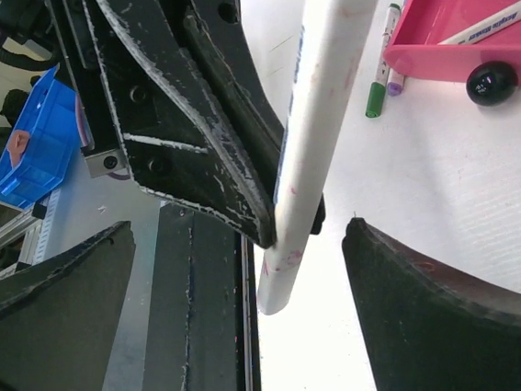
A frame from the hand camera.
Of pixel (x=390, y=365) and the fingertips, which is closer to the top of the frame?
The fingertips
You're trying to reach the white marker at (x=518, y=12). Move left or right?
Right
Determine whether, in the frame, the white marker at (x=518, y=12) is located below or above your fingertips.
Above
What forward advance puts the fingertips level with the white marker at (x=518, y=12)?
0.192 m
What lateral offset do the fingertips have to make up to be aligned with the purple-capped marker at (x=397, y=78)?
Right: 0.136 m
